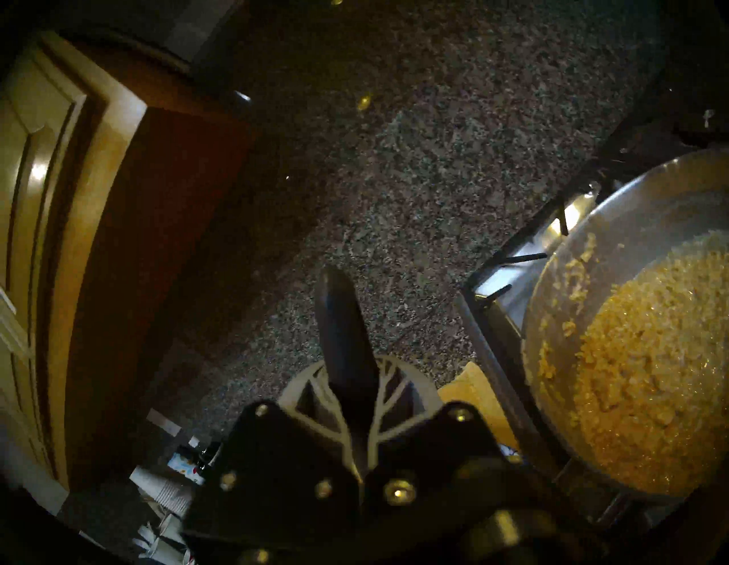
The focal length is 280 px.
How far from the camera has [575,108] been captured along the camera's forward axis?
0.40 meters

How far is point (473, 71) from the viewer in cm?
40.2

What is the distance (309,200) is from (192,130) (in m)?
0.24

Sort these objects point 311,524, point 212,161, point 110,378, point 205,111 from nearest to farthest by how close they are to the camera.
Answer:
point 311,524, point 205,111, point 212,161, point 110,378

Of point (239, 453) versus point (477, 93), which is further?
point (477, 93)

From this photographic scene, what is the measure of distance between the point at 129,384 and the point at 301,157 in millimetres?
814

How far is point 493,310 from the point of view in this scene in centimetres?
39.6

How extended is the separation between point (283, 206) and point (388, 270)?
232mm

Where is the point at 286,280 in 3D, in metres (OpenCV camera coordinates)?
(-0.149, 0.000, 0.561)

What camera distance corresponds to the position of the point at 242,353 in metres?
0.64

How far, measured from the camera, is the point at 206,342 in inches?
24.95

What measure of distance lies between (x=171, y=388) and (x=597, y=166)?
1.08 m

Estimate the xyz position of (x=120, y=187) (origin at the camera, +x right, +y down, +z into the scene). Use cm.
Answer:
(-23.6, -9.1, 23.6)

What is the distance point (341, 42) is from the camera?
39.9cm

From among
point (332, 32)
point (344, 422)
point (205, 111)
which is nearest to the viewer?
point (344, 422)

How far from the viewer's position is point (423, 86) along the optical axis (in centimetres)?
41.8

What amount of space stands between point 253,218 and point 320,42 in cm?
32.5

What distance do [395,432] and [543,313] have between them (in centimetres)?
15.6

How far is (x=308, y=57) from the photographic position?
410 mm

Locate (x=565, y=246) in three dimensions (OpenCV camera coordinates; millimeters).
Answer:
(149, -24, 185)

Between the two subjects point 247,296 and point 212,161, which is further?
point 247,296

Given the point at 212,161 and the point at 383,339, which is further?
the point at 383,339

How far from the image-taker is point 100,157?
217mm
